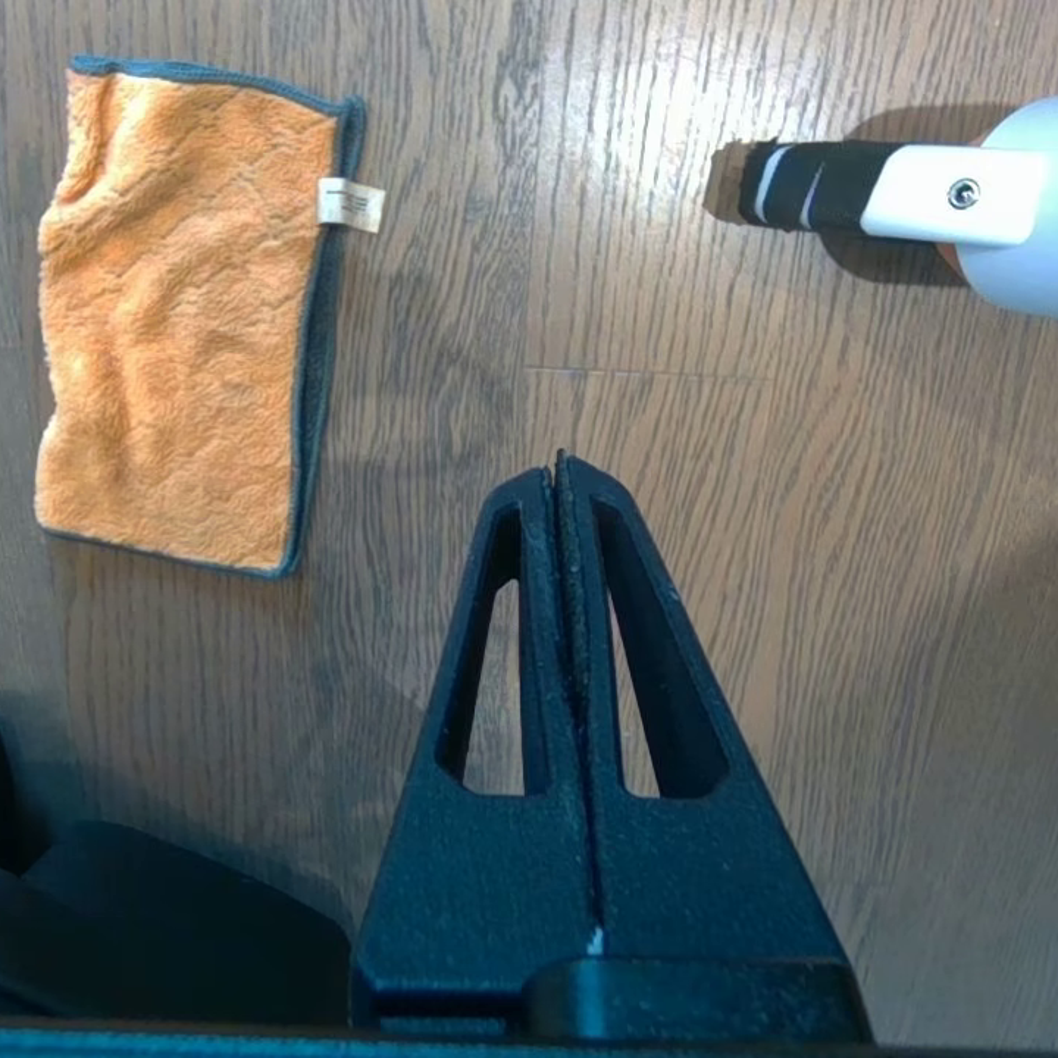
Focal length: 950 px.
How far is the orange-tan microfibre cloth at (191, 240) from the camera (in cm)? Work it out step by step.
Actual size ≈ 23.6 cm
Edges: (151, 552), (214, 70)
Apparent size = √((214 - 151)² + (552 - 70)²) = 486 px
Depth = focal length × actual size / apparent size = 950 × 23.6 / 486 = 46.1 cm
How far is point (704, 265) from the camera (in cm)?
45.2
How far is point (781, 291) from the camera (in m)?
0.456
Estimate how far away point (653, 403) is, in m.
0.477
